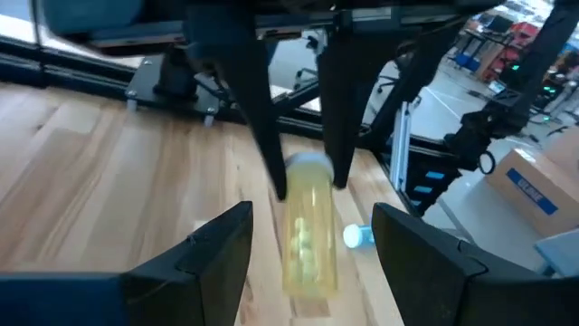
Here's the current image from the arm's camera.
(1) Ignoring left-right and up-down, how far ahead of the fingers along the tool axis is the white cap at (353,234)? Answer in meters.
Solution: 0.204 m
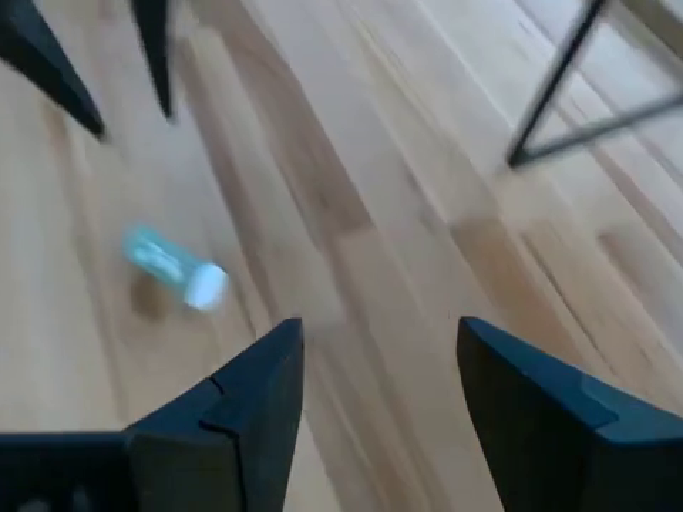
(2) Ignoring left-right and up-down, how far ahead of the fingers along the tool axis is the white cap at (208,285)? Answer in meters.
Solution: 0.156 m
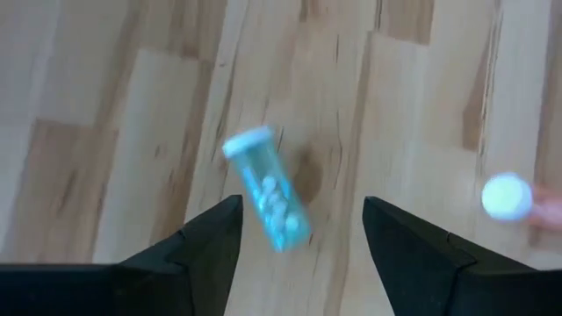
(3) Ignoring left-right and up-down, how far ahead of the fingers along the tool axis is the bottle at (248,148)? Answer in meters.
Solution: 0.043 m
